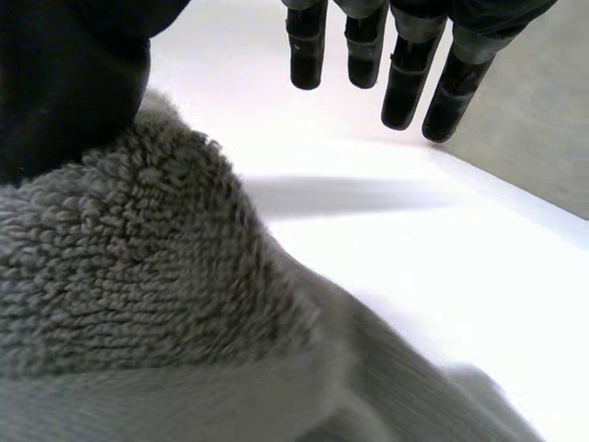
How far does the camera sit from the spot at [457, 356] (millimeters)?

241 mm

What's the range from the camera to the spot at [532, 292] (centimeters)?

33.7 cm

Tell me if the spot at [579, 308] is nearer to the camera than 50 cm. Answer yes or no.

Yes

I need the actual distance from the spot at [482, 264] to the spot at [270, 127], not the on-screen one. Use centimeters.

42.2 cm

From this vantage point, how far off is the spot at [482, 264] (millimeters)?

364 mm

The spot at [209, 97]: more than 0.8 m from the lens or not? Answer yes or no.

No

